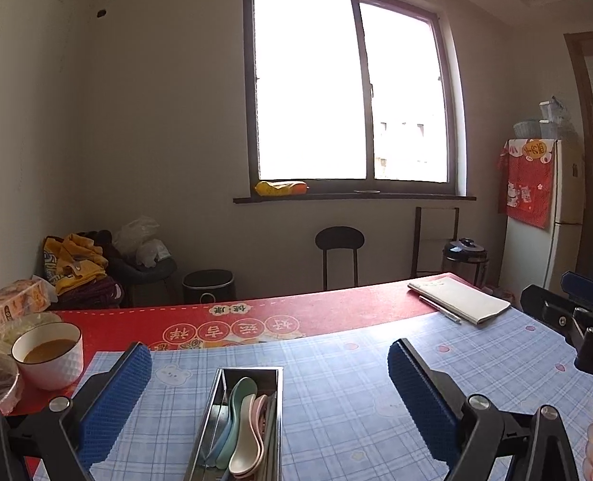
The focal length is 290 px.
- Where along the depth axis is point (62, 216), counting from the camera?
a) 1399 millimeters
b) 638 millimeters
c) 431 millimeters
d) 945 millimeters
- d)
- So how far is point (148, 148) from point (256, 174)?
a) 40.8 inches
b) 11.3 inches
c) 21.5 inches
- c)
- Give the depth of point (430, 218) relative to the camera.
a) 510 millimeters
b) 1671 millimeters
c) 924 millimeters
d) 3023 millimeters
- b)
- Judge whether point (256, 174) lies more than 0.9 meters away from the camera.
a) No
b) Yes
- b)
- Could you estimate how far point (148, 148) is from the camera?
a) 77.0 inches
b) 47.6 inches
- b)
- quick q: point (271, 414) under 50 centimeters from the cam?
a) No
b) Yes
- b)
